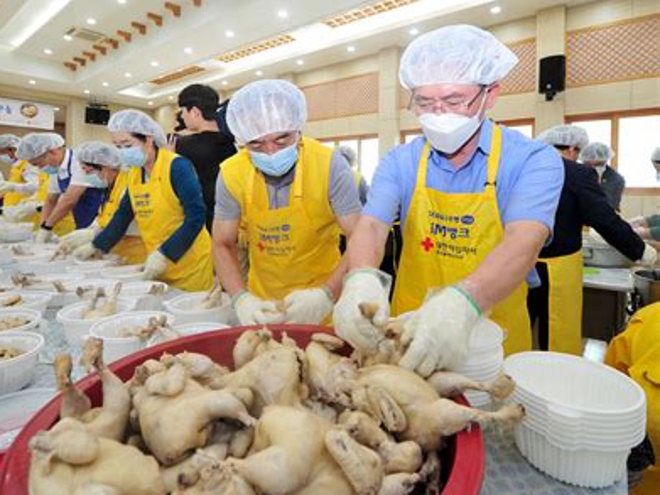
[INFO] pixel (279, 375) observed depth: 0.64 m
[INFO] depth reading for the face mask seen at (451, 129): 1.05 m
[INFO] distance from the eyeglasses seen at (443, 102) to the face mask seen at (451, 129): 0.06 m
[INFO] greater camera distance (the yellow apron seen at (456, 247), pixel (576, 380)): the yellow apron seen at (456, 247)
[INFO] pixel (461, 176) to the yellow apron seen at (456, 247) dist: 0.16 m
